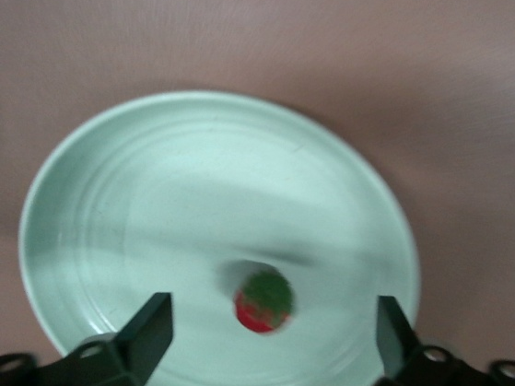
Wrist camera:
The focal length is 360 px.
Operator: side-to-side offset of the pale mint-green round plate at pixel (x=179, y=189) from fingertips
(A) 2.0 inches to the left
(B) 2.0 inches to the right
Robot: A
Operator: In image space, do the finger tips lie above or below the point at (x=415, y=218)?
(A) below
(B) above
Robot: A
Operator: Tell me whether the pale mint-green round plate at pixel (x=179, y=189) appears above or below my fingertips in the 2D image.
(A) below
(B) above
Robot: B
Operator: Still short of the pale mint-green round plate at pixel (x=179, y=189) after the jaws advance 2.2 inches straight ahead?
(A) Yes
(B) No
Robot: B
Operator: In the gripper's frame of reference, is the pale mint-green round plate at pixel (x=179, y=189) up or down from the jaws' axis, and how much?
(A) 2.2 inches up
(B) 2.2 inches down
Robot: A
